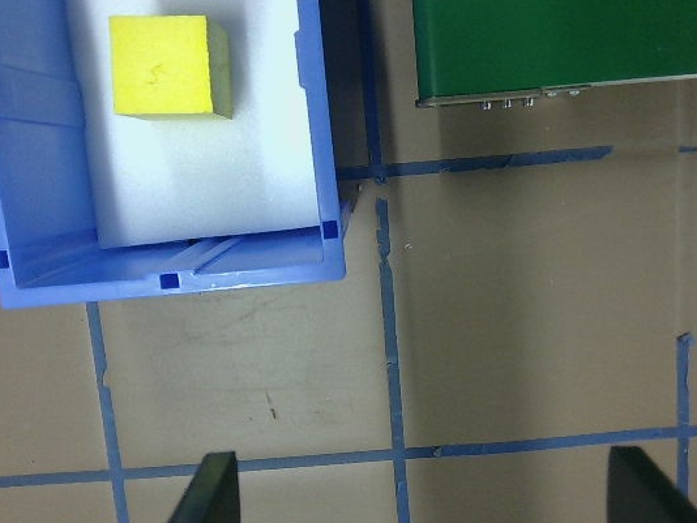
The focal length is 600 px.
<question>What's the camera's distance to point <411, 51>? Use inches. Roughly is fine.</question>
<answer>18 inches</answer>
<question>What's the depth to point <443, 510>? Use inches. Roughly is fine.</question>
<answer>20 inches</answer>
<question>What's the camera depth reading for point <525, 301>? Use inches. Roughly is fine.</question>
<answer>19 inches</answer>
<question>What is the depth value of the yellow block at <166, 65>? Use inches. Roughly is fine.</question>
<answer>15 inches</answer>
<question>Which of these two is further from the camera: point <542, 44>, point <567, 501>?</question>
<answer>point <567, 501></answer>
